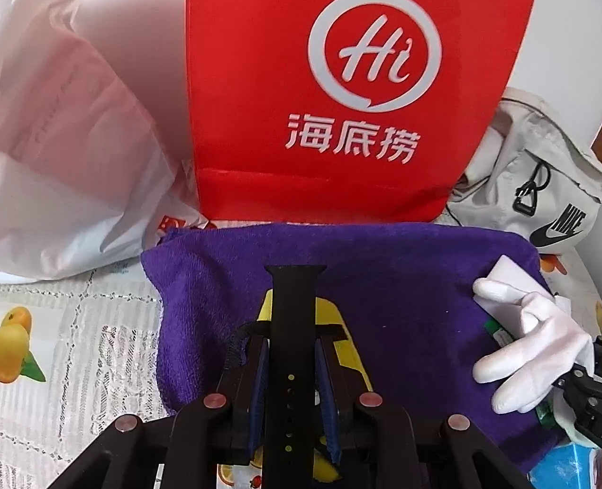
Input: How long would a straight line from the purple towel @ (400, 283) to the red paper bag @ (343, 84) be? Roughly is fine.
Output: They're about 0.16 m apart.
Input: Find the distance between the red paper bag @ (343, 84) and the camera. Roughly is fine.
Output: 0.16 m, roughly.
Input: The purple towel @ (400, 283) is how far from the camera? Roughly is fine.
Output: Approximately 0.22 m.
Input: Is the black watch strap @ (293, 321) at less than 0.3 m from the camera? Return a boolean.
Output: true
